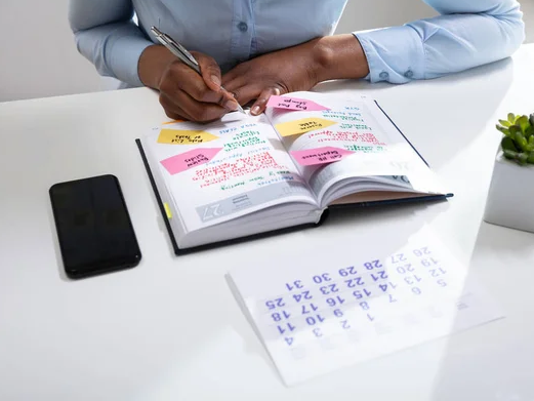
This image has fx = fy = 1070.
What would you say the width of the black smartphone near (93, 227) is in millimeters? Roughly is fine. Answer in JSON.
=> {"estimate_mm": 70}
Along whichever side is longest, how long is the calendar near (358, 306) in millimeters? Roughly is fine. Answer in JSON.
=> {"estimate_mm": 205}
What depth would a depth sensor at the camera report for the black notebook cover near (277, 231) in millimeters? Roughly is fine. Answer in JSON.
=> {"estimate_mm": 1018}
